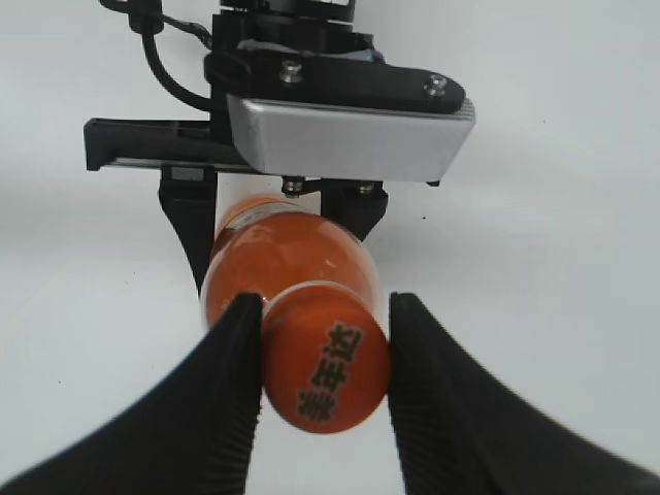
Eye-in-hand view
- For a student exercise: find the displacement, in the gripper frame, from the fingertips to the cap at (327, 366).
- 0 millimetres left, then 1 millimetre down, then 9 millimetres back.
